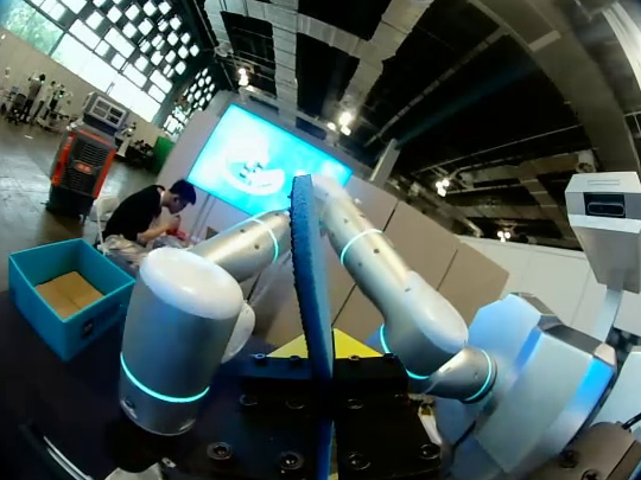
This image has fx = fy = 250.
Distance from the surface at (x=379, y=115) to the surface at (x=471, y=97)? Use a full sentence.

The straight-line distance between the surface at (x=471, y=97) and the surface at (x=379, y=115) is 2.98 metres.

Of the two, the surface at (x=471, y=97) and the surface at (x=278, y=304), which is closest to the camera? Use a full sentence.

Out of the surface at (x=471, y=97) and the surface at (x=278, y=304), closest to the camera is the surface at (x=278, y=304).

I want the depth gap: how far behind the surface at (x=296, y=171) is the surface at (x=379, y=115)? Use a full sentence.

The additional distance from the camera to the surface at (x=379, y=115), beyond the surface at (x=296, y=171), is 4.61 metres.

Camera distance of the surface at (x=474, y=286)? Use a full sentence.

The camera depth at the surface at (x=474, y=286) is 2.24 metres.

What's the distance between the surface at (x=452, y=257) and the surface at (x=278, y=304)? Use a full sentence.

Between the surface at (x=452, y=257) and the surface at (x=278, y=304), the distance is 1.71 metres.

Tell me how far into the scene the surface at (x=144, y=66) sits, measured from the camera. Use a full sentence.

From the viewpoint of this photo, the surface at (x=144, y=66) is 4.83 metres away.

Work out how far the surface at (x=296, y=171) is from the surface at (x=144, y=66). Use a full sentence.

The distance of the surface at (x=296, y=171) from the surface at (x=144, y=66) is about 7.77 metres.

